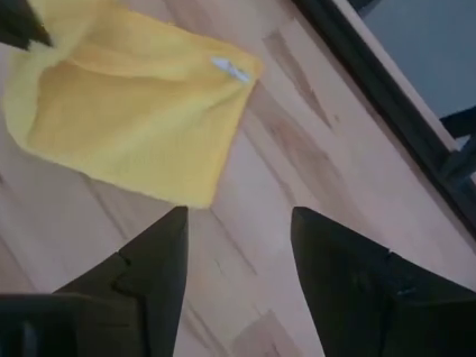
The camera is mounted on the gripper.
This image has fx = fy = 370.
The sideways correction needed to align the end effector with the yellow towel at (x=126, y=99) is 7.9 centimetres to the left.
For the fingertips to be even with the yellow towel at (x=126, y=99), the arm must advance 21.3 centimetres.
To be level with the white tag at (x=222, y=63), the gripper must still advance 23.6 centimetres.
